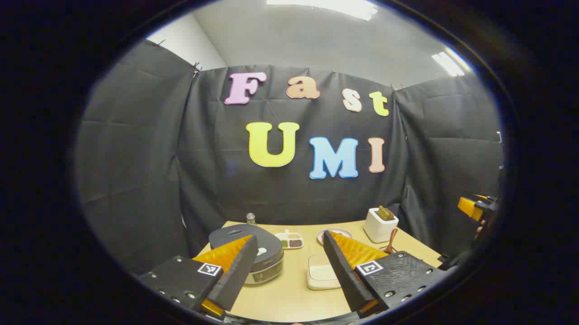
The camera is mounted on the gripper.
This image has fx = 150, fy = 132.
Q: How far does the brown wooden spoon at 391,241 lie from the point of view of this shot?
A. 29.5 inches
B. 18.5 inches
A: B.
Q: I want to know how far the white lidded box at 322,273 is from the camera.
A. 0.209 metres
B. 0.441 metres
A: B.
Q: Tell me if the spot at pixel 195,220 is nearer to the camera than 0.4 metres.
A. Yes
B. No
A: B.
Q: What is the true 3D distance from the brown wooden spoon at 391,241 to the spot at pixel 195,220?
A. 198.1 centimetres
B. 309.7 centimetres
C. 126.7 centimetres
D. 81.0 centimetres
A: C.
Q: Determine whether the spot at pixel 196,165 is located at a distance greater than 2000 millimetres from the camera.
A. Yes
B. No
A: B.
